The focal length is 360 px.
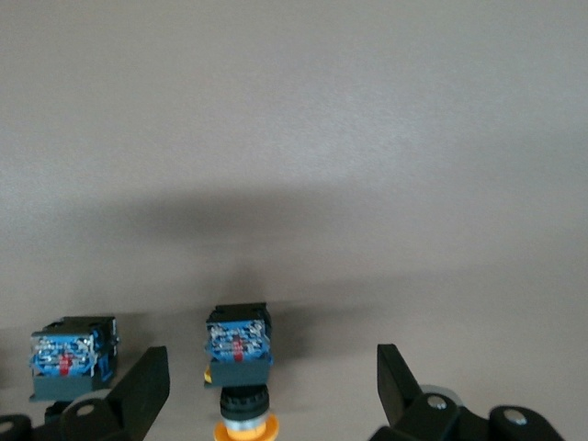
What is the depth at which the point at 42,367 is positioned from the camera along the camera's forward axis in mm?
199

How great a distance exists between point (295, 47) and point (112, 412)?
0.195 metres

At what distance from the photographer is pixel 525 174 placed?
8.60 inches

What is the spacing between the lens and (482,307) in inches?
9.04

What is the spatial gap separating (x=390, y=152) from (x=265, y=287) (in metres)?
0.114

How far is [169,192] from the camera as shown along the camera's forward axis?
0.215m

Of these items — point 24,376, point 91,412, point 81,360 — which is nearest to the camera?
point 91,412

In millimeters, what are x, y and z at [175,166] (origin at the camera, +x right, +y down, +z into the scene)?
(-72, -33, 213)

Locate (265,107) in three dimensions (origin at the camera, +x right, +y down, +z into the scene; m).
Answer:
(-0.018, -0.068, 0.209)

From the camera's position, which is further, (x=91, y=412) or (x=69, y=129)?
(x=69, y=129)

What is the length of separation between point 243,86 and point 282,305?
136 millimetres

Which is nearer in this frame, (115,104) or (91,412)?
(91,412)

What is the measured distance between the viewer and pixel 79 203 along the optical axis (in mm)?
214

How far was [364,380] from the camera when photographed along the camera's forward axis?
23.4 cm

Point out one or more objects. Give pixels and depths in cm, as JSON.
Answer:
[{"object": "button", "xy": [239, 349], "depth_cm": 20.1}]

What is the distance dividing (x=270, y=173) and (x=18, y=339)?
0.631 feet

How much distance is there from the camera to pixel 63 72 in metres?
0.203

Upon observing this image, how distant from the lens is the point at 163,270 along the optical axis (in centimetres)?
22.1
